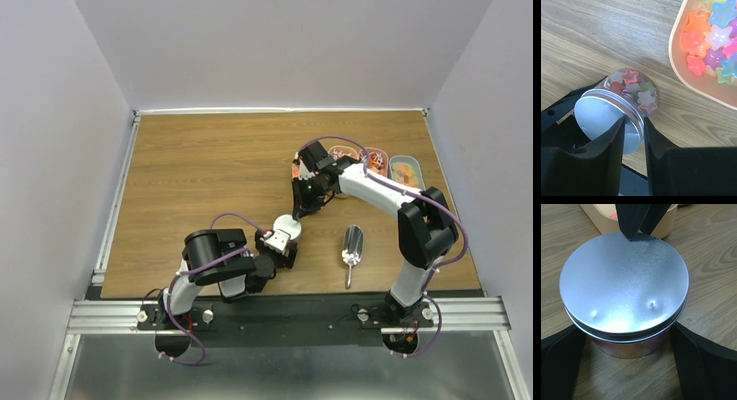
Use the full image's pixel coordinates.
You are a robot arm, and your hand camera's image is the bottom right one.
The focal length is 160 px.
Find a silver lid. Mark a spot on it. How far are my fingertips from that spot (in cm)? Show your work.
Where the fingertips would meet: at (627, 324), depth ≈ 14.9 cm
Silver lid: at (625, 285), depth ≈ 9.4 cm
Ahead = object depth - fingertip depth = 9.4 - 14.9 = -5.5 cm
Right of the fingertips ≈ 0.1 cm
Down from the fingertips ≈ -2.9 cm
Distance = sqrt(ahead^2 + right^2 + down^2) = sqrt((-5.5)^2 + 0.1^2 + (-2.9)^2) = 6.2 cm
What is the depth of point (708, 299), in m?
0.169
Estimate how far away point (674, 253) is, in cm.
10.6
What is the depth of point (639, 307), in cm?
8.7
